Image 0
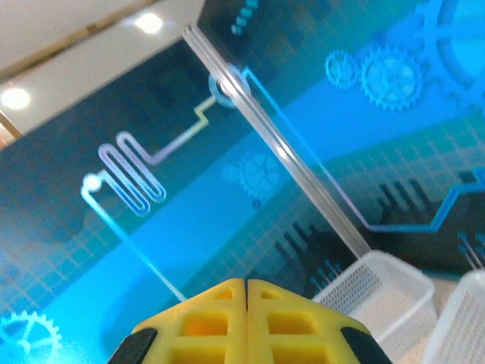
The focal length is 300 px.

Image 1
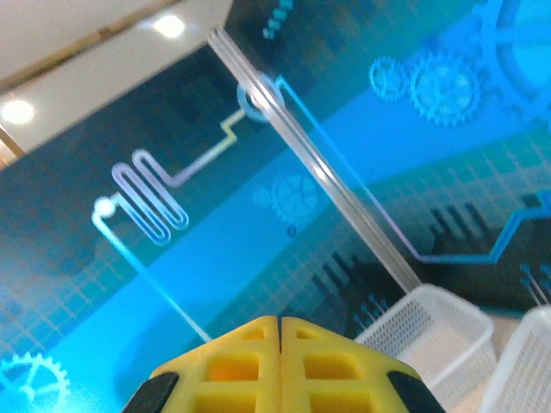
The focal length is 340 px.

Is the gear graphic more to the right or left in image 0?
Right
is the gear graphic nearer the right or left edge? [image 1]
Right
